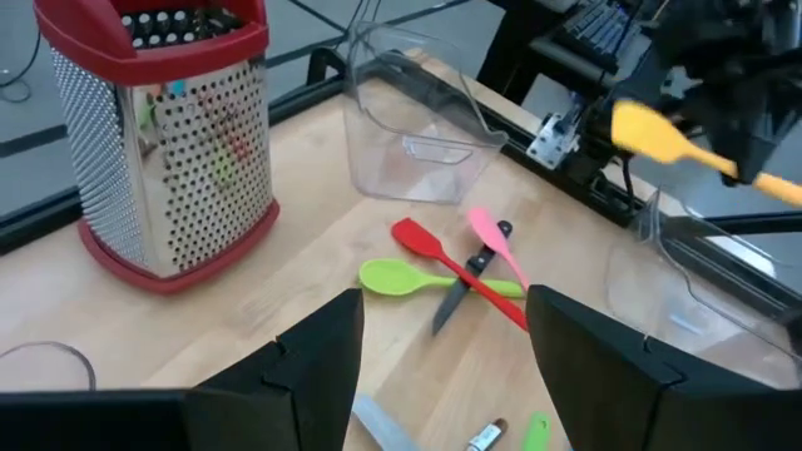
> right shift needed to reach the blade at x=371, y=417? Format: JSON
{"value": false}
> For alignment with the black-handled knife at x=478, y=263, is a left correction of the hand required? Format: JSON
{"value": false}
> If the end effector should aim straight at the yellow spatula at x=647, y=135, what in-plane move is needed? In m, please. Format: JSON Count right and up as positive.
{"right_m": 0.172, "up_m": 0.018}
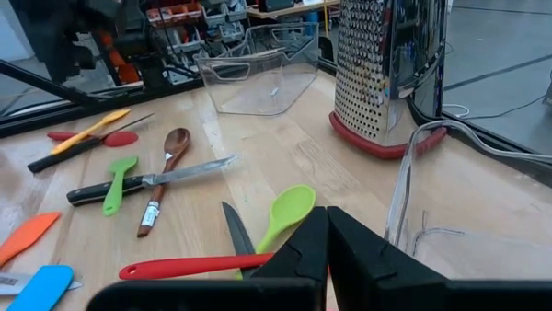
> right shift needed to reach the orange spatula at x=33, y=228? Format: JSON
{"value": false}
> For alignment with the green utensil at x=125, y=164, is a left correction of the hand required? Format: JSON
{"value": true}
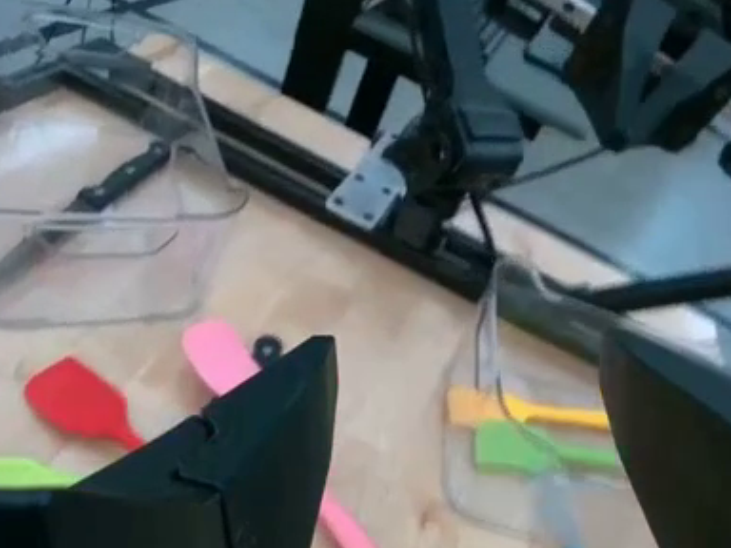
> right shift needed to reach the green utensil at x=6, y=470? Format: JSON
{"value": false}
> For alignment with the red spatula at x=79, y=402, is a left correction of the hand required? Format: JSON
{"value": true}
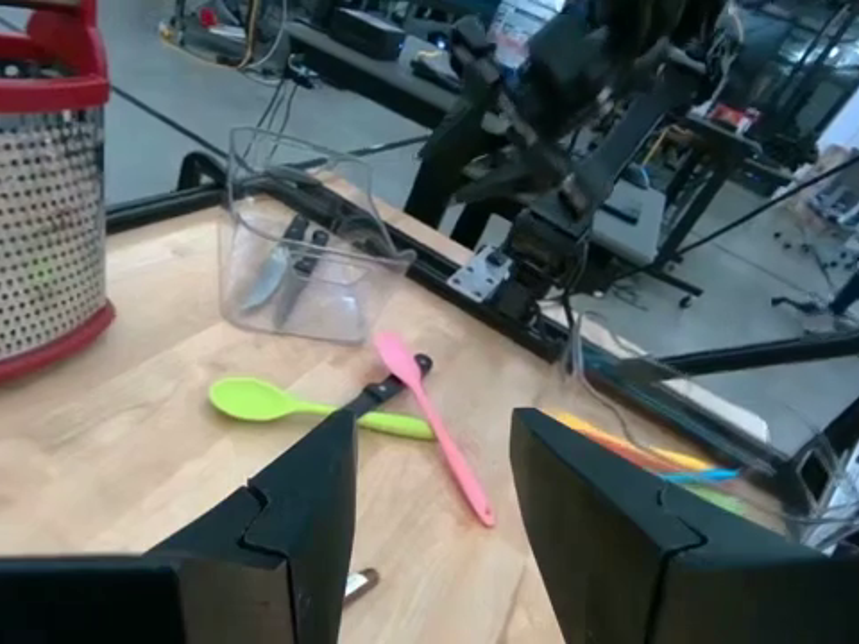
> right shift needed to reach the knife at x=272, y=269? Format: JSON
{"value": false}
